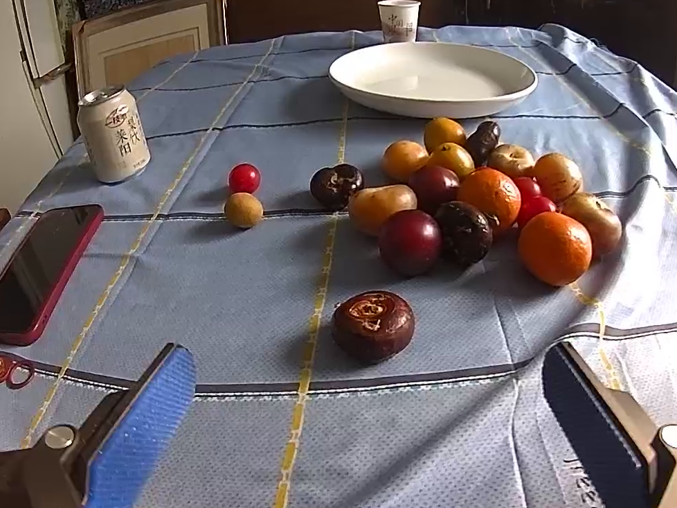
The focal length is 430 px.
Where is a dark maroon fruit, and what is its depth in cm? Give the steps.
Position in the image: (372, 324)
Endpoints: (331, 327), (414, 327)
Size in pixels = 414 − 331 = 83 px
Real size ≈ 4.0 cm
Distance = focal length × real size / size in pixels = 430 × 4.0 / 83 = 20.7 cm
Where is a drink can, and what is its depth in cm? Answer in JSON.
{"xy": [111, 127], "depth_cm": 35.0}
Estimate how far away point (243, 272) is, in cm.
27.6
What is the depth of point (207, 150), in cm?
42.7
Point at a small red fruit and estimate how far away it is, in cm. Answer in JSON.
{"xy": [241, 177], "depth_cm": 34.2}
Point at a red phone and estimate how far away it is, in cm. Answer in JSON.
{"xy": [19, 305], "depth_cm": 23.8}
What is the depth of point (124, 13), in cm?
127.9
